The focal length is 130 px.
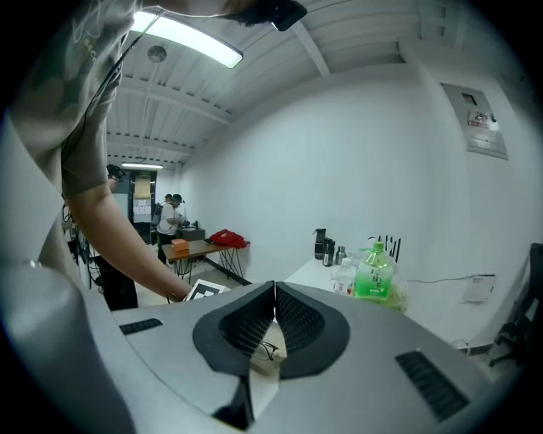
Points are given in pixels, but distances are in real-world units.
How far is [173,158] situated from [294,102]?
4315mm

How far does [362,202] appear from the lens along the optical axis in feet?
2.940

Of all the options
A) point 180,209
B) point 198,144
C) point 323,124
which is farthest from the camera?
point 180,209

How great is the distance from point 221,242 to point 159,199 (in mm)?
4148

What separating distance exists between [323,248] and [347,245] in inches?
11.07

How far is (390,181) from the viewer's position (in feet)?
2.478

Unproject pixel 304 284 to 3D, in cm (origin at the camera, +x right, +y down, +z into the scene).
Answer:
(14.9, 35.6, 62.7)

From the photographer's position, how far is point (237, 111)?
179.5 centimetres

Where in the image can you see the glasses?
(266, 349)

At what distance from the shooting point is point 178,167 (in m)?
3.724

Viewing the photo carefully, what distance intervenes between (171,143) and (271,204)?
3.415m

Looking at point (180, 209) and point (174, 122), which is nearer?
point (174, 122)

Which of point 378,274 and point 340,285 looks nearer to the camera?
point 378,274

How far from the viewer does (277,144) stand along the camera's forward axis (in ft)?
4.462

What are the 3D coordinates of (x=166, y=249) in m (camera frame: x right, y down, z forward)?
(-1.212, 0.357, 1.144)

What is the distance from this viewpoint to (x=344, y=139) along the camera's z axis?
93.2 centimetres

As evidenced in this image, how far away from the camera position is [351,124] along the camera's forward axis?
87.6 centimetres

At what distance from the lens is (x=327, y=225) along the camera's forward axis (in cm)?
108.2
